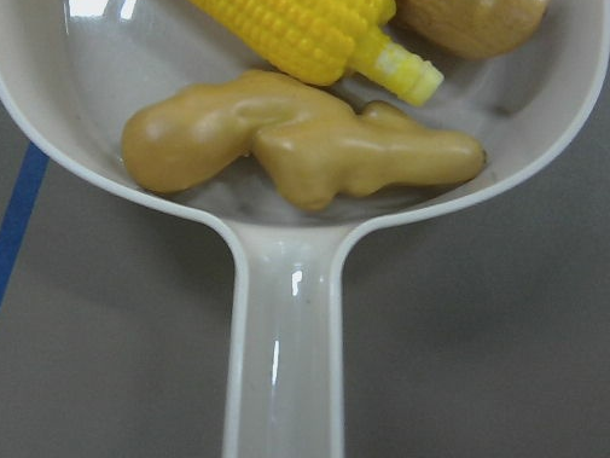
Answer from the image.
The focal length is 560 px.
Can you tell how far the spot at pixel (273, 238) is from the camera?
168 mm

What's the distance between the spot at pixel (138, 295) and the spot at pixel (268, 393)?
87 mm

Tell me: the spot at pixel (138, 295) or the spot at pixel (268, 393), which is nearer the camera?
the spot at pixel (268, 393)

